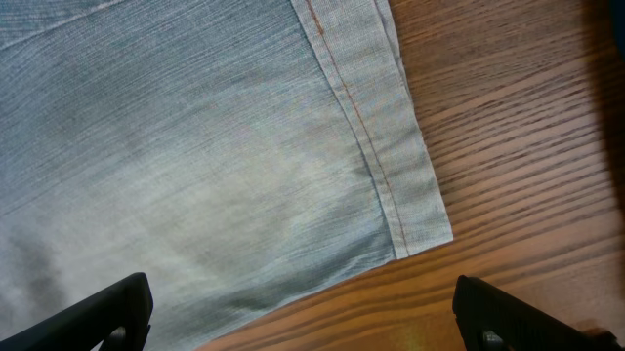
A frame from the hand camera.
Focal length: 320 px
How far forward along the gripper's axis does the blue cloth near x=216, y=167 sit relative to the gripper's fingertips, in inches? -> 3.6 in
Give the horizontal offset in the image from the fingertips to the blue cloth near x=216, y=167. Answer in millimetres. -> 53 mm left
